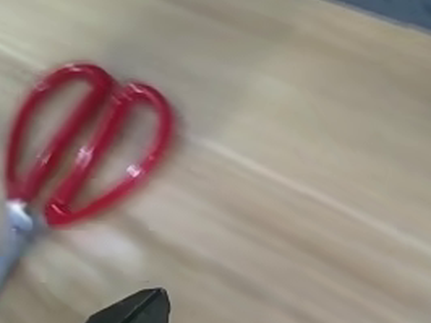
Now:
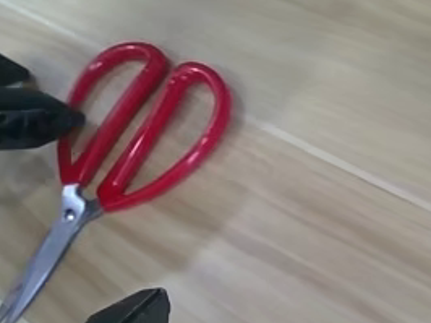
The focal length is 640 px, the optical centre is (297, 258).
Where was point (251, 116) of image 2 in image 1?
[193, 133]
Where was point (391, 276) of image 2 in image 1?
[325, 284]
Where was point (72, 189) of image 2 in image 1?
[18, 205]
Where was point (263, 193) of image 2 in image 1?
[204, 208]
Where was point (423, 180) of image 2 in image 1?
[356, 192]
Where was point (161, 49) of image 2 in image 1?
[105, 69]
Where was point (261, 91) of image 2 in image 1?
[203, 109]
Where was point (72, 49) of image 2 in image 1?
[18, 70]
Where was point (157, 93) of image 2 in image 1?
[102, 112]
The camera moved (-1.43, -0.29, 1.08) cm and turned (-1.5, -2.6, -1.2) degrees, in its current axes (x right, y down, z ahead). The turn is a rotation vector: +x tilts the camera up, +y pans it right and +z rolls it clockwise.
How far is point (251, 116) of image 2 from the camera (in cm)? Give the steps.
Same point in image 1: (193, 133)
Lens distortion: small
Corrected for the turn = (193, 133) rotated by (1.5, 2.6, 1.2) degrees = (225, 114)
Parallax in x = 225 - 251 = -26 px
Pixels from centre = 225 - 297 = -72 px
Depth = (focal length · move right - pixels from centre · move ahead) / parallax = (640 · (-1.43) - (-72) · 1.08) / (-26) = (-915.2 - (-77.76)) / (-26) = -837.44 / (-26) = 32.2 cm
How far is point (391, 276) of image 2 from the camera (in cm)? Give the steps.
Same point in image 1: (325, 284)
Lens distortion: small
Corrected for the turn = (325, 284) rotated by (1.5, 2.6, 1.2) degrees = (354, 268)
Parallax in x = 354 - 391 = -37 px
Pixels from centre = 354 - 297 = 57 px
Depth = (focal length · move right - pixels from centre · move ahead) / parallax = (640 · (-1.43) - 57 · 1.08) / (-37) = (-915.2 - 61.56) / (-37) = -976.76 / (-37) = 26.4 cm
